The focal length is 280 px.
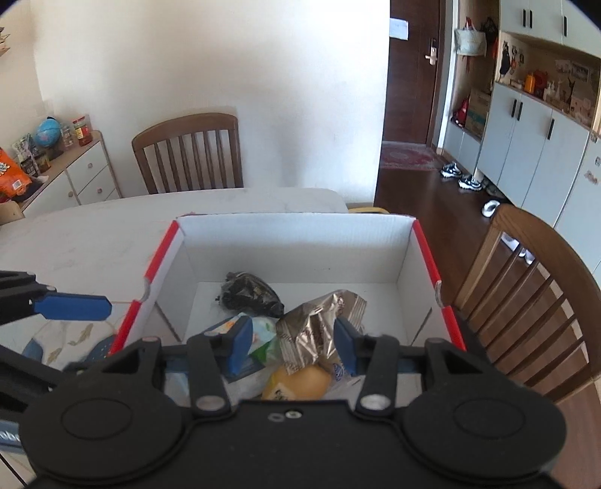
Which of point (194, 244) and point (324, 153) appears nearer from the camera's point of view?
point (194, 244)

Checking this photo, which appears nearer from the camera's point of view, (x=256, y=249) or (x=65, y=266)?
(x=256, y=249)

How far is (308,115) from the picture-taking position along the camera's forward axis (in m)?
1.03

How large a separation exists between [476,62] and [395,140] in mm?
1255

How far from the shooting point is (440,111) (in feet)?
7.40

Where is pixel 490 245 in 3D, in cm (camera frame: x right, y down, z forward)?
(46.3, -2.8, 54.0)

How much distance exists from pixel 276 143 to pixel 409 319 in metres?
1.00

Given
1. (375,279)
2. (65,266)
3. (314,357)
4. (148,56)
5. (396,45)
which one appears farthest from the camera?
(396,45)

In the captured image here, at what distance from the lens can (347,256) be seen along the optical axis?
329 mm

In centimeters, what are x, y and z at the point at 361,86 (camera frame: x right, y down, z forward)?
(27.0, -67.5, 93.8)

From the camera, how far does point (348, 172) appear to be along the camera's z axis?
1206 millimetres

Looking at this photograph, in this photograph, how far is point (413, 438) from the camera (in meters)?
0.04

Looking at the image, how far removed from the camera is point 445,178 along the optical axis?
2.15 m

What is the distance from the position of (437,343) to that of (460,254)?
5.571 feet

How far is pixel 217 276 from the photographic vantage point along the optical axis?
1.184ft

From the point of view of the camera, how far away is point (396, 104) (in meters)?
2.36

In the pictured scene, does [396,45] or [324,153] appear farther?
[396,45]

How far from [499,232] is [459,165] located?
2.17 metres

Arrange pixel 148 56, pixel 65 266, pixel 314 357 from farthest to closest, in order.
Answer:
pixel 148 56 > pixel 65 266 > pixel 314 357

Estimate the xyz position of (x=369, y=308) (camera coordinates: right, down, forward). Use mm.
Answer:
(93, 62, 330)

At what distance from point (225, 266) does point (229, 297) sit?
7.8cm

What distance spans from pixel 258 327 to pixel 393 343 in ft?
0.60

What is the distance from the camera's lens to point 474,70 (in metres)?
1.74
